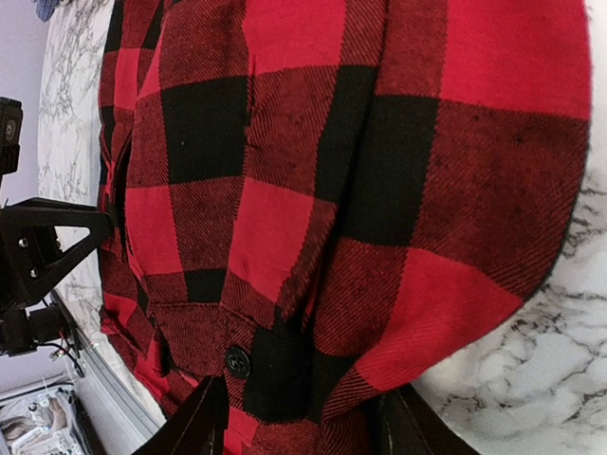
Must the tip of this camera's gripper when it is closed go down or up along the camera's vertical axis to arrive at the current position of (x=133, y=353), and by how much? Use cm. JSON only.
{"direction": "down", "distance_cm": 4.2}

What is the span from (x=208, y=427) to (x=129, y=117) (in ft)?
0.535

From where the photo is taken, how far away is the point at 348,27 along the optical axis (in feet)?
0.256

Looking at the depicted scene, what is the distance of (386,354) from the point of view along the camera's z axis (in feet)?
0.260

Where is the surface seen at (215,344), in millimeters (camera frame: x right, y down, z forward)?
(-30, 45, 116)

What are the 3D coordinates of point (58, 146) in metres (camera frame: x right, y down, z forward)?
(-0.325, -0.108, 0.358)

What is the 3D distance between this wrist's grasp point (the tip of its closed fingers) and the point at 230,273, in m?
0.045

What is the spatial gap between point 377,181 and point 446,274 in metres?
0.029

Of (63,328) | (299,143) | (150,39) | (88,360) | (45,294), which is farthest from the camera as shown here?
(63,328)

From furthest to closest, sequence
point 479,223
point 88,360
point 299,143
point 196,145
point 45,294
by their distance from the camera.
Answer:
point 88,360, point 45,294, point 196,145, point 299,143, point 479,223

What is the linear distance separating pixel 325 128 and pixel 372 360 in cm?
6.4

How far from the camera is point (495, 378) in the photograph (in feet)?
0.236

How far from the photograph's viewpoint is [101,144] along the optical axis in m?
0.191

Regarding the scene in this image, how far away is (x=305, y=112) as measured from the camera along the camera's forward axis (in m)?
0.090

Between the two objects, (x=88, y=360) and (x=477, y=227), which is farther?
(x=88, y=360)

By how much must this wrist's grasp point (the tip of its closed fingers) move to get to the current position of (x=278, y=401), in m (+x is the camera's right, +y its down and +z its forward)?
(-0.007, 0.008, 0.006)

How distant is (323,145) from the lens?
0.288 ft

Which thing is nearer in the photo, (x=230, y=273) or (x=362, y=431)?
(x=362, y=431)

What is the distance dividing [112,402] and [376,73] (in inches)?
18.47

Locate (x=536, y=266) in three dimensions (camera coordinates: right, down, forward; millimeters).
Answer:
(57, 10, 62)

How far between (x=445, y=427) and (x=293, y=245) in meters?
0.064

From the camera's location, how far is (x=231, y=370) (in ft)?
0.359

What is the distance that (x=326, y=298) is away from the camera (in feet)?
0.307

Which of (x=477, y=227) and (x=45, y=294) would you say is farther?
(x=45, y=294)

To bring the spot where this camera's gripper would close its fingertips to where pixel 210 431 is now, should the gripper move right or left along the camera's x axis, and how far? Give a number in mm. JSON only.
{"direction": "left", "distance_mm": 21}

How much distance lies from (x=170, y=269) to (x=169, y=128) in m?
0.057

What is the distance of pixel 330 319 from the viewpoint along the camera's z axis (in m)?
0.093
